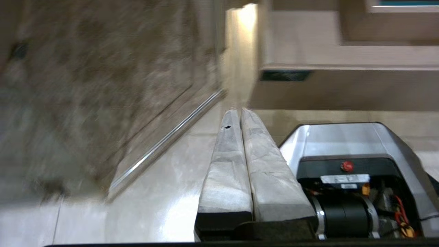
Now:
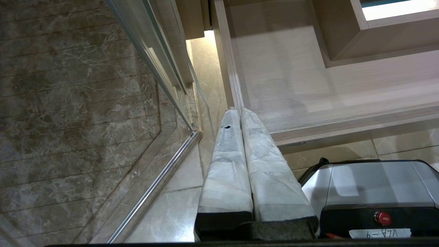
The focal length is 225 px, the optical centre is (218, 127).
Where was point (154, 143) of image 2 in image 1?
[185, 94]
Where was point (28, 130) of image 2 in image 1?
[86, 67]
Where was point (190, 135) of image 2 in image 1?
[216, 91]
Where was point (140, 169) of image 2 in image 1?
[170, 111]
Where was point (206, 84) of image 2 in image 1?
[236, 54]
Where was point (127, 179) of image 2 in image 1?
[159, 118]
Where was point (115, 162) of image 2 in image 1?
[152, 102]
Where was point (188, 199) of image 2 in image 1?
[205, 143]
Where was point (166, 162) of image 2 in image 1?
[193, 110]
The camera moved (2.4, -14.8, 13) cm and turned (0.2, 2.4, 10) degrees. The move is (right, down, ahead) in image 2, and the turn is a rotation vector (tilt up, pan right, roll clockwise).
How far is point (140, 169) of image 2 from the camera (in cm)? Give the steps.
Match in image 1: (170, 111)
Lens distortion: small
Corrected for the turn = (170, 111) rotated by (-0.2, -2.4, -10) degrees = (158, 121)
Parallax in y = 121 - 169 = -48 px
Pixels from centre = 121 - 127 = -6 px
Depth = (focal length × move down - pixels from centre × move ahead) / parallax = (225 × (-14.8) - (-6) × 13) / (-48) = (-3330 - (-78)) / (-48) = -3252 / (-48) = 67.8 cm
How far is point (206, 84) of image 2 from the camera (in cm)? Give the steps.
Match in image 1: (236, 54)
Lens distortion: small
Corrected for the turn = (236, 54) rotated by (-0.2, -2.4, -10) degrees = (214, 54)
Parallax in y = 54 - 84 = -30 px
Pixels from centre = 54 - 127 = -73 px
Depth = (focal length × move down - pixels from centre × move ahead) / parallax = (225 × (-14.8) - (-73) × 13) / (-30) = (-3330 - (-949)) / (-30) = -2381 / (-30) = 79.4 cm
